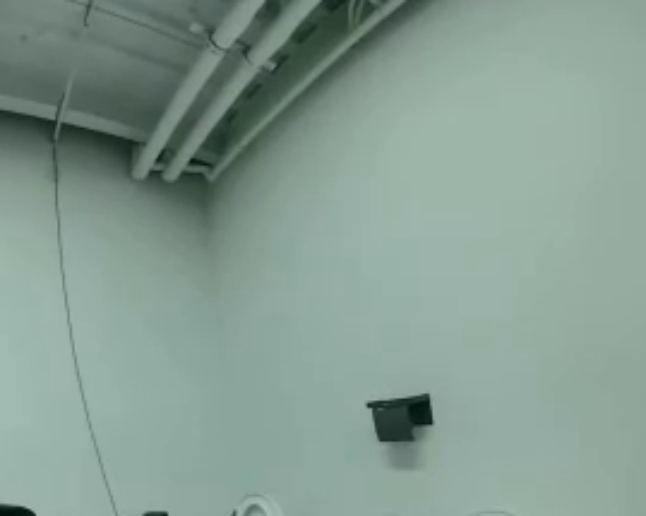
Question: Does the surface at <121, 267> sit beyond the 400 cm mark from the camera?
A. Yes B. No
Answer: B

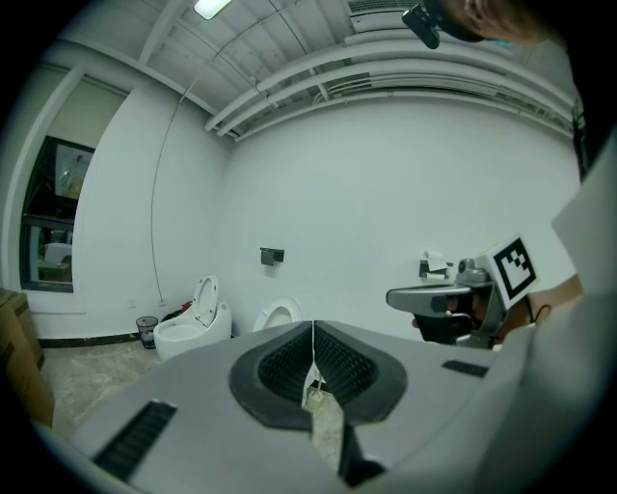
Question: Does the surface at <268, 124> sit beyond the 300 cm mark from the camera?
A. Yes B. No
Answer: B

